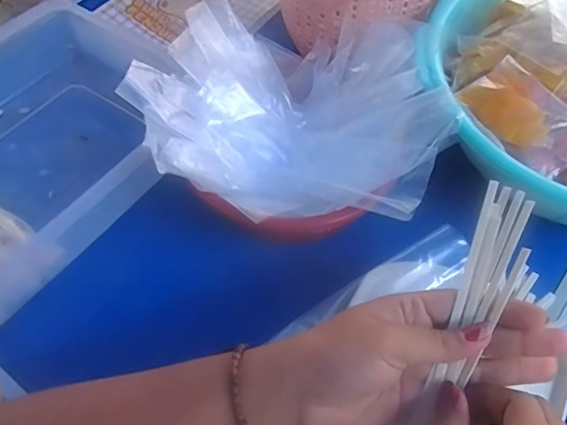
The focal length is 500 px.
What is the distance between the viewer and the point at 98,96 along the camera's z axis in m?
0.52

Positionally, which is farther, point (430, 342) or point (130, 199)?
point (130, 199)

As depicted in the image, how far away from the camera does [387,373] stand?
0.26m

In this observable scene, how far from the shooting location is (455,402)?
25.8 cm

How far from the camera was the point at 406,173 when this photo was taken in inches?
14.13

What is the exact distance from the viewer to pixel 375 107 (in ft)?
1.27

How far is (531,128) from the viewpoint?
362 mm

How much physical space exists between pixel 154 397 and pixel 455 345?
170 mm

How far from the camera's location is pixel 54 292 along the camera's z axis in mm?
406

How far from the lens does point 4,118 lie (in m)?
0.51

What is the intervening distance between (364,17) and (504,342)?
305mm

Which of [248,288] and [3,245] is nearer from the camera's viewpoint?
[3,245]

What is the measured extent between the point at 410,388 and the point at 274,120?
0.24 m

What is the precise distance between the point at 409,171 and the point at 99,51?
1.147 feet

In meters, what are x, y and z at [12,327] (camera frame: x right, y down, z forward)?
(-0.202, 0.087, 0.390)

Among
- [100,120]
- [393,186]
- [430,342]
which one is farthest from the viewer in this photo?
[100,120]

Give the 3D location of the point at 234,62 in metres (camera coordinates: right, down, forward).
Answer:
(-0.037, -0.117, 0.402)

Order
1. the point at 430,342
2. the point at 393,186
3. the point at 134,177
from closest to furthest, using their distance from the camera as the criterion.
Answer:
the point at 430,342, the point at 393,186, the point at 134,177

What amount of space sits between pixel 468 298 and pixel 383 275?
0.276 feet

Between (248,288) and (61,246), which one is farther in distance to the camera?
(248,288)

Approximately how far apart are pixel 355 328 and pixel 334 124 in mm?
196

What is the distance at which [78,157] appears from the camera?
1.595ft

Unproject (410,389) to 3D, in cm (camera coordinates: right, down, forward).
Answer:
(7.4, 10.3, 28.0)
